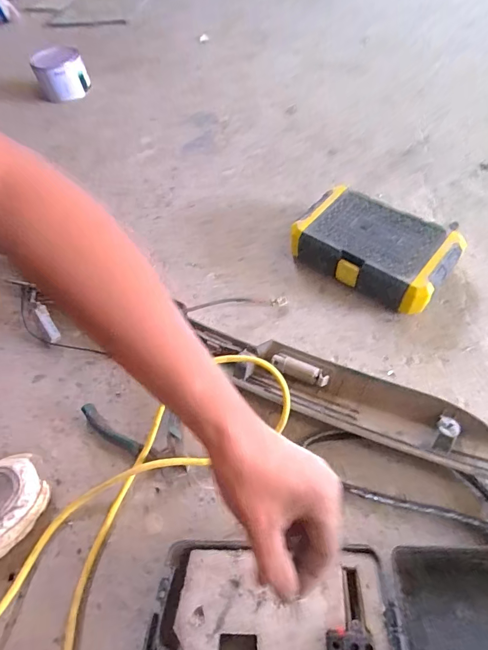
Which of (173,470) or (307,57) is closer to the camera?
(173,470)

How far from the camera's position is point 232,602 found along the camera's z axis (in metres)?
0.35

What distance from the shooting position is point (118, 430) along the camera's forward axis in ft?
1.62

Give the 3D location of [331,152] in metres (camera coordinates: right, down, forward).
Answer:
(0.193, -0.382, 0.816)

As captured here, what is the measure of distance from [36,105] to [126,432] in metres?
1.21

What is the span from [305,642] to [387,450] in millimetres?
213

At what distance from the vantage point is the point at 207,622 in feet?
1.14

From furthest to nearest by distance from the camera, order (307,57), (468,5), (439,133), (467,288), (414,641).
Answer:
(468,5), (307,57), (439,133), (467,288), (414,641)

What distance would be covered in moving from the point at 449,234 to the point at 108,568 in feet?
2.08

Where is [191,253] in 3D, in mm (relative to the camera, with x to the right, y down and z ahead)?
(-97, -132, 676)

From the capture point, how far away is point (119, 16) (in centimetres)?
162.9

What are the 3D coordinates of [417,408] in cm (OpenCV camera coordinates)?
(20.6, 9.8, 43.6)

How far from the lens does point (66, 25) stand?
142.4cm

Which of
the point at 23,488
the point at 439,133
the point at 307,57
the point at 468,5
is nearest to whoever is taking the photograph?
the point at 23,488

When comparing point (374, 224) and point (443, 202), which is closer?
point (374, 224)

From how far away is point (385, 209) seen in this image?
23.51 inches

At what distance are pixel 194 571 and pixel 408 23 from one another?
1.56 m

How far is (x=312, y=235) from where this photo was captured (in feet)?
1.89

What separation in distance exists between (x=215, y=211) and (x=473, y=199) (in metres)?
0.49

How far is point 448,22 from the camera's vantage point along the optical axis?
1.15m

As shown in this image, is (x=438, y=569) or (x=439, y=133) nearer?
(x=438, y=569)

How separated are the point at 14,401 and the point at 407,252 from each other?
0.62 m

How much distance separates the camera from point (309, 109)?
3.044 feet
